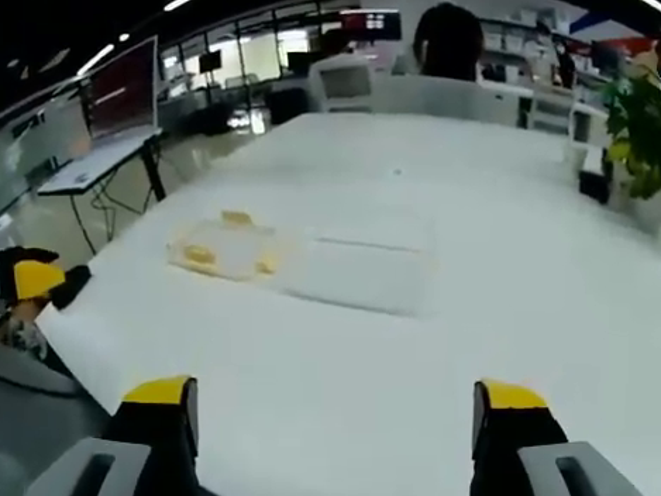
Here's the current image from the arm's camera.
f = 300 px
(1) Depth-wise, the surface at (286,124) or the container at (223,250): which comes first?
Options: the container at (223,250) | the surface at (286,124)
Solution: the container at (223,250)
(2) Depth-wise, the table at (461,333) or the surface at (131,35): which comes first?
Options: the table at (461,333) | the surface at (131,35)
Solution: the table at (461,333)
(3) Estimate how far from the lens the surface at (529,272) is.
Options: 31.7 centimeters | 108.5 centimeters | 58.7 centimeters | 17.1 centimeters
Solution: 31.7 centimeters
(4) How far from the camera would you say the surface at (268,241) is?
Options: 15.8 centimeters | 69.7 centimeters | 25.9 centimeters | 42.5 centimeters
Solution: 42.5 centimeters
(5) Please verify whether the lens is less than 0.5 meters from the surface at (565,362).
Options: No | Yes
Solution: Yes
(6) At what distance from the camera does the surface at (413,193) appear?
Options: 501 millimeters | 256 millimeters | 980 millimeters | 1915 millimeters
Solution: 501 millimeters
